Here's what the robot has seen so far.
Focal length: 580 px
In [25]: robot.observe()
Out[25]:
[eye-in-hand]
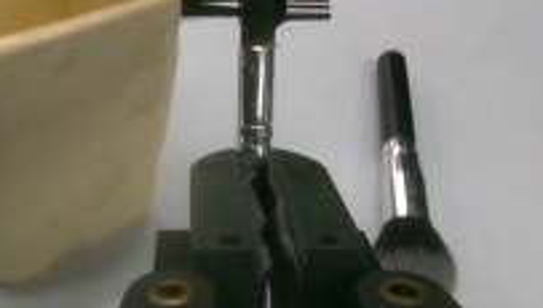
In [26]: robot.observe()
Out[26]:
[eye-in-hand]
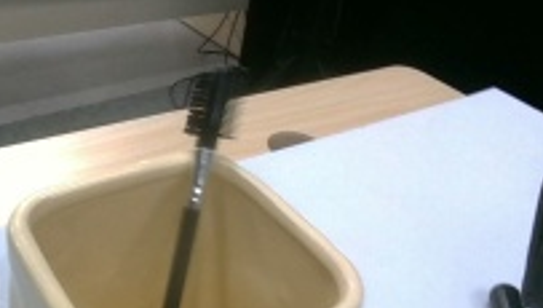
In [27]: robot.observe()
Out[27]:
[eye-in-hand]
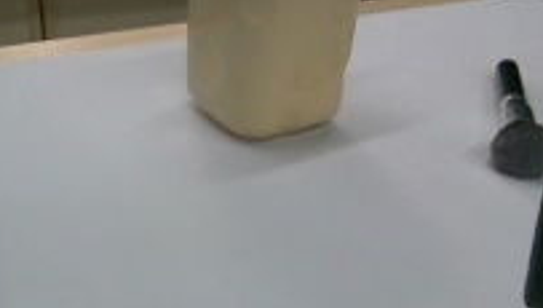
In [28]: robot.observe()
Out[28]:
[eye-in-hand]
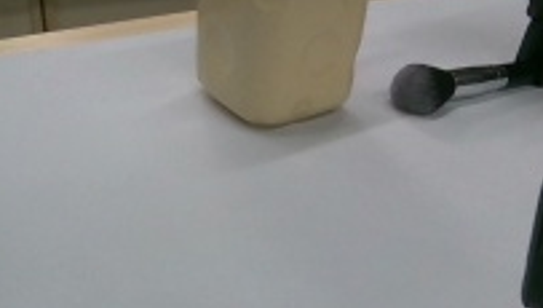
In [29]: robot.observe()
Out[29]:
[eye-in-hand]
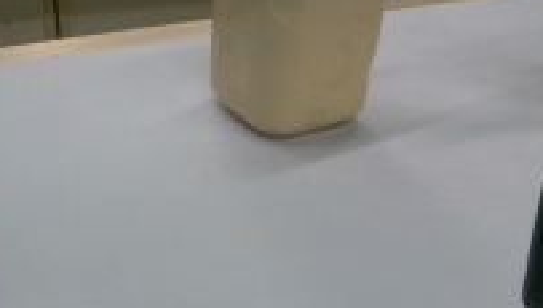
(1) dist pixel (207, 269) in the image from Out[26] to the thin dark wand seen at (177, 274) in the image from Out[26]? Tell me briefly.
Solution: Roughly 26 mm in a straight line.
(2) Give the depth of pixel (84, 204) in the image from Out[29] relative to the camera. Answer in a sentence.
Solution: It's about 277 mm away.
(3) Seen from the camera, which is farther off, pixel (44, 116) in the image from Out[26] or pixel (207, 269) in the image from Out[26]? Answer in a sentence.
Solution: Pixel (44, 116) in the image from Out[26] is more distant.
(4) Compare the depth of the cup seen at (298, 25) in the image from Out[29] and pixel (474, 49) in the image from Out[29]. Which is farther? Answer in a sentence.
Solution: The farther one is pixel (474, 49) in the image from Out[29].
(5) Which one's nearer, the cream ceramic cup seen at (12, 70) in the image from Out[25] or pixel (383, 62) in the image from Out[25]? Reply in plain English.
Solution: The cream ceramic cup seen at (12, 70) in the image from Out[25], by the look of it.
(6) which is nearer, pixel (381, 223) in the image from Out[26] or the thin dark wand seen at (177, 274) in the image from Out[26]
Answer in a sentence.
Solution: I'd say the thin dark wand seen at (177, 274) in the image from Out[26].
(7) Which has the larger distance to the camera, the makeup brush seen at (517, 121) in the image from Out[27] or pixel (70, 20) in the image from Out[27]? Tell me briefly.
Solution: Pixel (70, 20) in the image from Out[27], by depth.
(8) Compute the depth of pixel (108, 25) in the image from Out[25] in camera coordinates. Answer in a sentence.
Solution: Pixel (108, 25) in the image from Out[25] sits about 144 mm away.
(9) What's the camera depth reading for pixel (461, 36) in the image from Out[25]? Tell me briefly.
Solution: Close to 397 mm.
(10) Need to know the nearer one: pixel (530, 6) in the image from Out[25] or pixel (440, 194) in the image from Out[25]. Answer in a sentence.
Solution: Pixel (440, 194) in the image from Out[25] is nearer.
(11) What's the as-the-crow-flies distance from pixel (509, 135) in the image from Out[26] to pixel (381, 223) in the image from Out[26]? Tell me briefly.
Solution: Roughly 205 mm in a straight line.
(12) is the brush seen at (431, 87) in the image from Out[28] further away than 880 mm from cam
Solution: nope
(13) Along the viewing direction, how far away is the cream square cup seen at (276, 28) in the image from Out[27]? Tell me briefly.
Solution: Somewhere near 311 mm.
